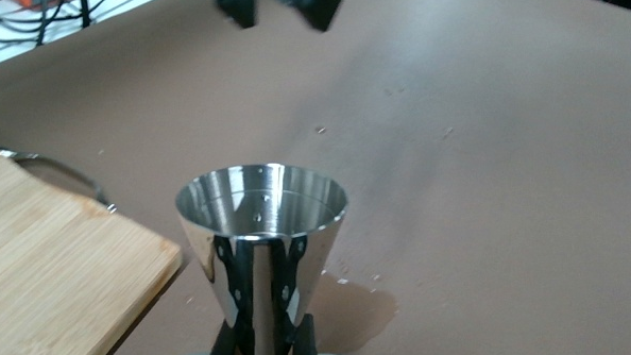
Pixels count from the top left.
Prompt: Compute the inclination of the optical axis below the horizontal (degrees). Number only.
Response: 43

